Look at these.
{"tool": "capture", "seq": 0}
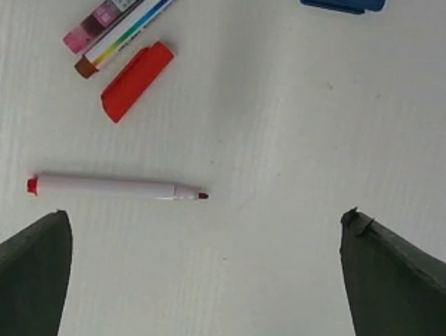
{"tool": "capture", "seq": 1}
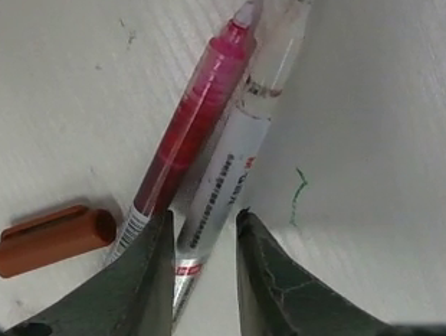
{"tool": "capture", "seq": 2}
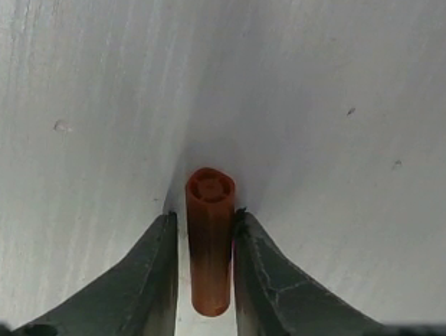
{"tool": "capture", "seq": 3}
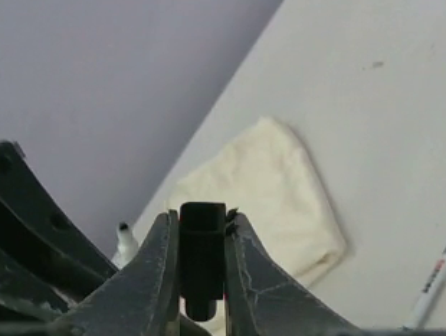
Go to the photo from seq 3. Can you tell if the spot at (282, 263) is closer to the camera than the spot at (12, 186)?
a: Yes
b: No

b

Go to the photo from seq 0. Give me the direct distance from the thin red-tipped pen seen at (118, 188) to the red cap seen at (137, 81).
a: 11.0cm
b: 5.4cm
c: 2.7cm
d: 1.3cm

b

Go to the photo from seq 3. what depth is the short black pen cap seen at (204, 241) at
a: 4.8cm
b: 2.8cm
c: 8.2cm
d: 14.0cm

d

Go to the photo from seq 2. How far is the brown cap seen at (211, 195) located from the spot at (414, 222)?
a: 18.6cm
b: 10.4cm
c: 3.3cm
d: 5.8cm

d

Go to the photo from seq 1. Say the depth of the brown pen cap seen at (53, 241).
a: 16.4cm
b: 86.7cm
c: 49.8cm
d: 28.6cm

a

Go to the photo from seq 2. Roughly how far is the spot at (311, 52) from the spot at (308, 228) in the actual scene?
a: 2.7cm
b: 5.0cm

b

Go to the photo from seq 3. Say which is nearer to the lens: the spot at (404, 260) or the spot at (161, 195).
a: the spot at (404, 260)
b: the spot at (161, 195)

a

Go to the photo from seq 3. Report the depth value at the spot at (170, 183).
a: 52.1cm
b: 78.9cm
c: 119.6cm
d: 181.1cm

b

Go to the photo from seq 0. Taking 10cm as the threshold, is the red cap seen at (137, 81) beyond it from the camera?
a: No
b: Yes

b

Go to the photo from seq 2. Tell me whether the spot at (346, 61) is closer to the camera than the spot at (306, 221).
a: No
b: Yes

b

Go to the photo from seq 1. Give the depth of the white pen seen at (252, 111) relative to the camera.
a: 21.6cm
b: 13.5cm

b

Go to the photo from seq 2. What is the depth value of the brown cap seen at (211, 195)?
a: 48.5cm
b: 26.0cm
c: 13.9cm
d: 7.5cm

c

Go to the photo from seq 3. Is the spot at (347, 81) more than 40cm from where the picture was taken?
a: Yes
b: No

a

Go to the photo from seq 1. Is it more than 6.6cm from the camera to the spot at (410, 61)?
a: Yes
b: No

a

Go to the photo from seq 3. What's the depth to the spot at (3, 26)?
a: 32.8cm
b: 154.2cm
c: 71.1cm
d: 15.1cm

c

